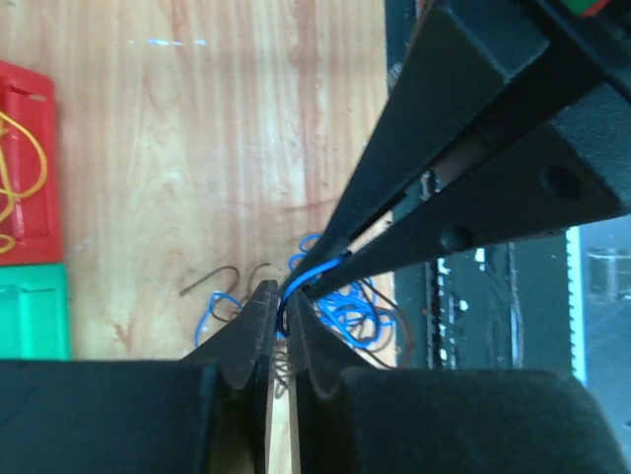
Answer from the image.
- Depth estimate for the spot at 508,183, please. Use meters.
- 0.092 m
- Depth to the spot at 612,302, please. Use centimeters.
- 38.2 cm
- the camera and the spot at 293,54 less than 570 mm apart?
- yep
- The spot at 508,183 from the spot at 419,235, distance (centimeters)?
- 3.2 cm
